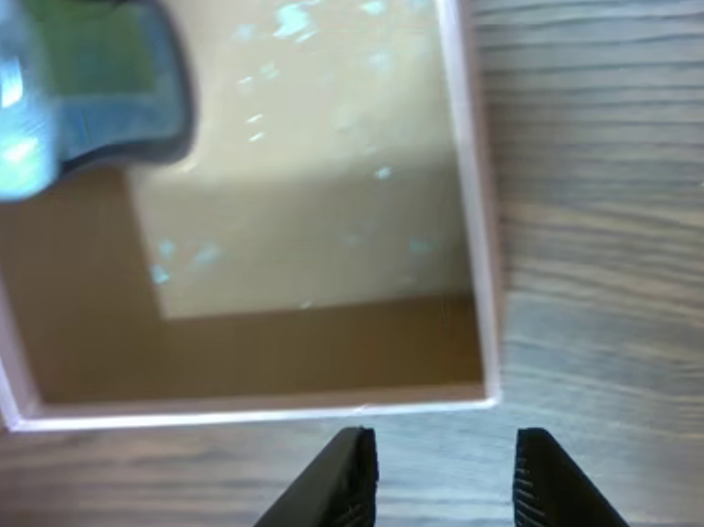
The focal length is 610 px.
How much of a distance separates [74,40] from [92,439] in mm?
245

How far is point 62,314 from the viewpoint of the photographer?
0.971 ft

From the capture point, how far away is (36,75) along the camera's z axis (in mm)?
219

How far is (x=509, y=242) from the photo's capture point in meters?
0.282

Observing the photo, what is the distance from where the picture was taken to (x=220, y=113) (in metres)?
0.303

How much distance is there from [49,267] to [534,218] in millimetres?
221

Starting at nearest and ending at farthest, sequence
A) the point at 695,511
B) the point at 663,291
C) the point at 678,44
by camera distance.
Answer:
the point at 678,44
the point at 663,291
the point at 695,511

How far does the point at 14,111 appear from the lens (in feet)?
0.705

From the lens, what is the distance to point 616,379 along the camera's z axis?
0.941 ft

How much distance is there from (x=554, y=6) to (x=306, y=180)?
5.47 inches

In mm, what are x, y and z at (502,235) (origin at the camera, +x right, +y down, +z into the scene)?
(72, -13, 282)

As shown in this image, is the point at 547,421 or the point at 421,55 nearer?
the point at 421,55

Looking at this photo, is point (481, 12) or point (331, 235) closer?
point (481, 12)

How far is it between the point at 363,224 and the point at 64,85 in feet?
0.446

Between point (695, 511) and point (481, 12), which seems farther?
point (695, 511)

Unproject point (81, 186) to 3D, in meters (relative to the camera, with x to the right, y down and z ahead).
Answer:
(-0.128, -0.037, 0.309)

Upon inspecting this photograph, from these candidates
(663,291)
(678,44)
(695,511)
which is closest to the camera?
(678,44)

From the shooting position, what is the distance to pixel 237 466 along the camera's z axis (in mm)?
364

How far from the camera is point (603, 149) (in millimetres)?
257

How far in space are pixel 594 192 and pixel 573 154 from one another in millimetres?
20

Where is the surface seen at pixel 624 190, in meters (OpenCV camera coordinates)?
(0.123, -0.033, 0.260)

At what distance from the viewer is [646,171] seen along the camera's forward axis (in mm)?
255

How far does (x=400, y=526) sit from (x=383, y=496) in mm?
21
